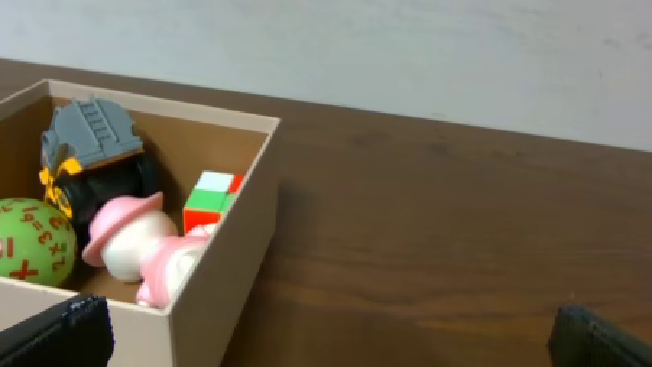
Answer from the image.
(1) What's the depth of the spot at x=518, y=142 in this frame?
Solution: 579 millimetres
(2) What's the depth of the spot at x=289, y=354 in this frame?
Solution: 290 millimetres
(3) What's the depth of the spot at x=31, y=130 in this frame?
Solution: 329 millimetres
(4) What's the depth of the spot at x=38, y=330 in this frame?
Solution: 80 millimetres
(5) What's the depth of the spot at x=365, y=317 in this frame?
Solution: 322 millimetres
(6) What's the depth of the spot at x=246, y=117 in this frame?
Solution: 327 millimetres
